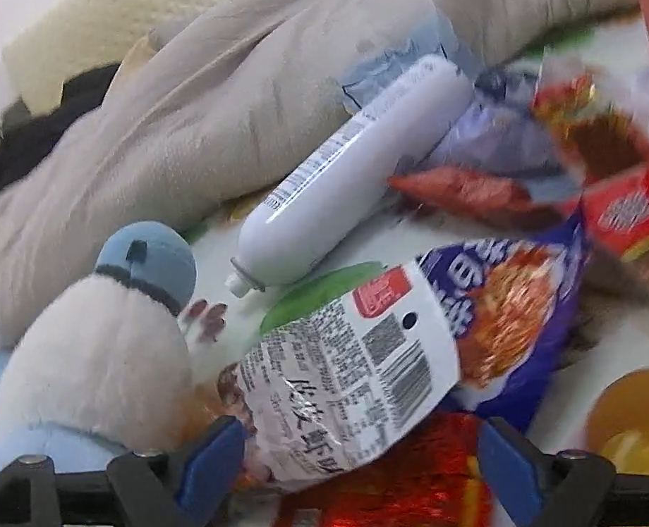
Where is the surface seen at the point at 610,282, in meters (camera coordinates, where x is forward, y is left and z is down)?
(0.230, -0.138, 0.008)

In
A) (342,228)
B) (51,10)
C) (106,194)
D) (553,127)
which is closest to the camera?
(553,127)

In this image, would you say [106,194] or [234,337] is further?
[106,194]

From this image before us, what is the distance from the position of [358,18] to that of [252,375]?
0.439 m

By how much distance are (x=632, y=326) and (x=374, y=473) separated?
0.131m

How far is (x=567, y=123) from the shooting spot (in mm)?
262

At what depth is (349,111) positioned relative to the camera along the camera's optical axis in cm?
49.7

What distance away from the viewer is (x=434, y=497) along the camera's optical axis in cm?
17.8

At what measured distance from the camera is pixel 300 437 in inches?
7.71

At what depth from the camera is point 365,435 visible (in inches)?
7.22

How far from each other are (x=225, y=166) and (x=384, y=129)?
208mm

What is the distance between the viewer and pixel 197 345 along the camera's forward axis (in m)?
0.366

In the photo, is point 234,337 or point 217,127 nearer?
point 234,337

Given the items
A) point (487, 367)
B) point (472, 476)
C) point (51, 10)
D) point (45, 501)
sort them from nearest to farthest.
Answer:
point (45, 501), point (472, 476), point (487, 367), point (51, 10)

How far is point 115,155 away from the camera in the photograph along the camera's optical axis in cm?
51.7

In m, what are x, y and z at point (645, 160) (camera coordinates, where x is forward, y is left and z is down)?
(0.254, -0.179, -0.062)

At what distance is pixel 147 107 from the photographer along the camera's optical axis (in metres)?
0.551

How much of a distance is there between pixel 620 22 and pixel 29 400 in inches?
26.18

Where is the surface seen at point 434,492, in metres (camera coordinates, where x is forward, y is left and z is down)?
(0.179, -0.040, 0.084)

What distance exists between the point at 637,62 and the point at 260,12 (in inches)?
18.01

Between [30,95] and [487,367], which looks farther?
[30,95]

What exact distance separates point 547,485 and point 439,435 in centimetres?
10.8

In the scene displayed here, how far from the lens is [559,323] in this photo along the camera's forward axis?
7.83 inches
